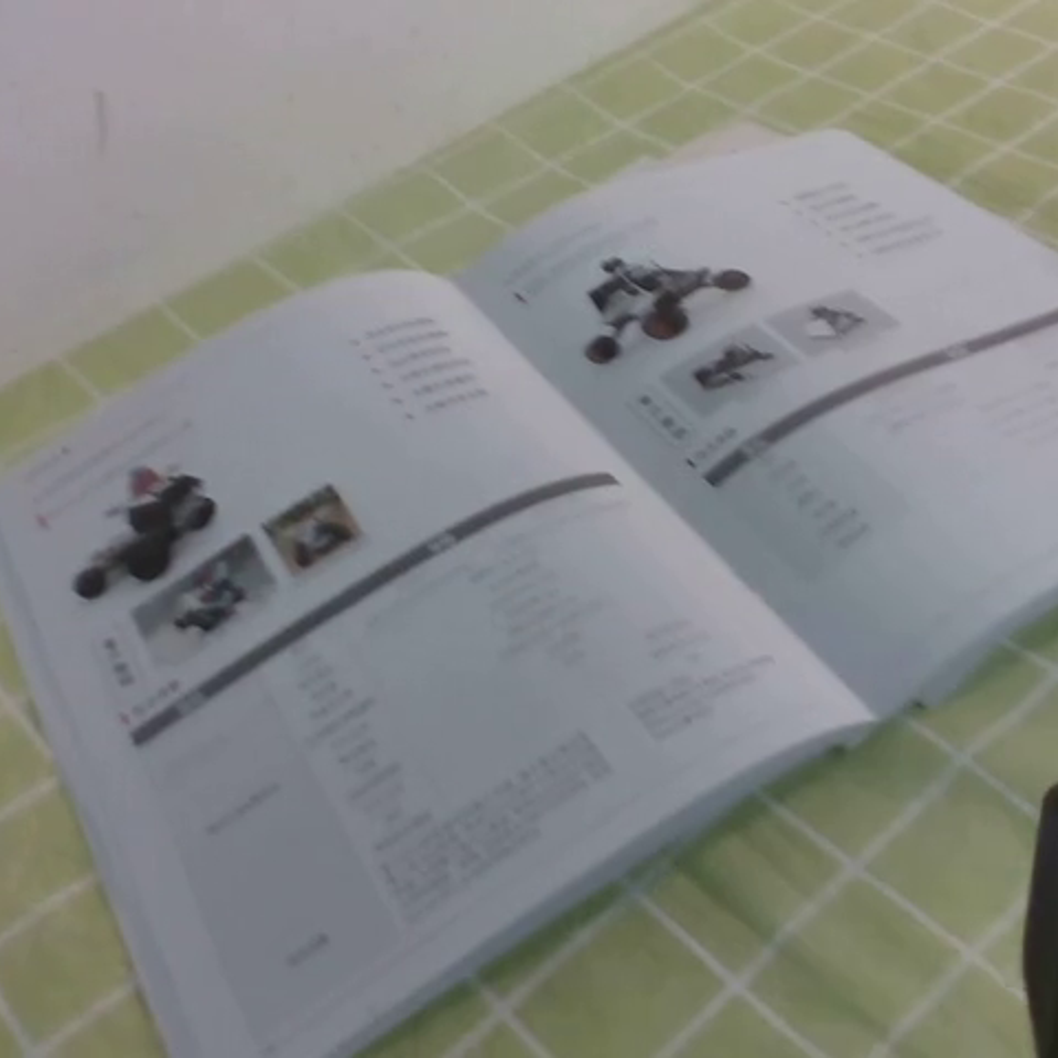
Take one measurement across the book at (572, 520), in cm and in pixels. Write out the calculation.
Actual span ≈ 43.0 cm
Edge pixels: (79, 816), (1036, 243)
Span in pixels = √((1036 − 79)² + (816 − 243)²) = 1115 px
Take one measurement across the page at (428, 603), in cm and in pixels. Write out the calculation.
Actual span ≈ 21.1 cm
Edge pixels: (86, 818), (635, 474)
Span in pixels = √((635 − 86)² + (818 − 474)²) = 648 px
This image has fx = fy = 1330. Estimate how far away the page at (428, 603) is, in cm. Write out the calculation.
Distance from the camera = focal length × actual span / span in pixels = 1330 × 21.1 / 648 = 43.3 cm
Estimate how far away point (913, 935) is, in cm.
36.7
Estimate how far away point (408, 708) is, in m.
0.408
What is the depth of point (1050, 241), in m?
0.576
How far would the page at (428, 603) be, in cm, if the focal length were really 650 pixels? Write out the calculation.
Distance from the camera = focal length × actual span / span in pixels = 650 × 21.1 / 648 = 21.2 cm
